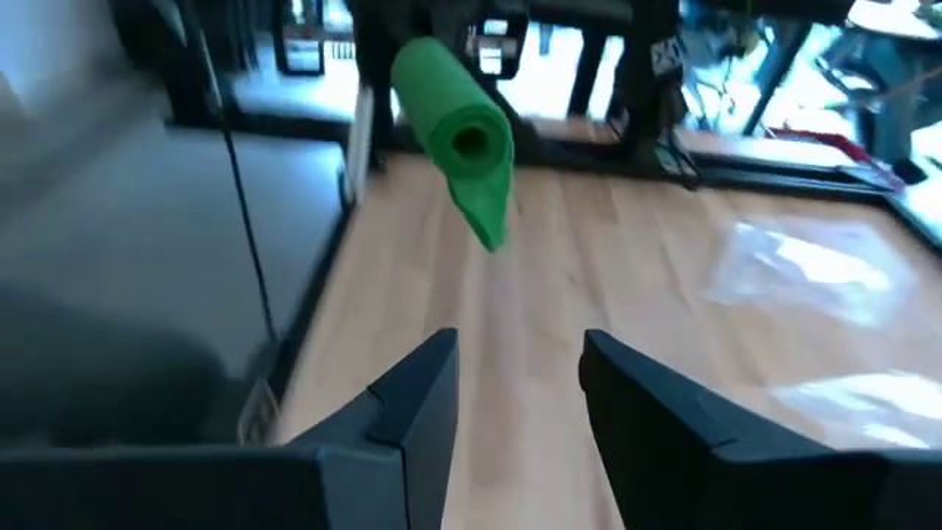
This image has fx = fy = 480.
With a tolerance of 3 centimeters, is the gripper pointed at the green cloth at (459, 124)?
no
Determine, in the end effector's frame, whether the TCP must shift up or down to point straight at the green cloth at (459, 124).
up
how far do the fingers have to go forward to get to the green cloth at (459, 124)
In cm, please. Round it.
12 centimeters
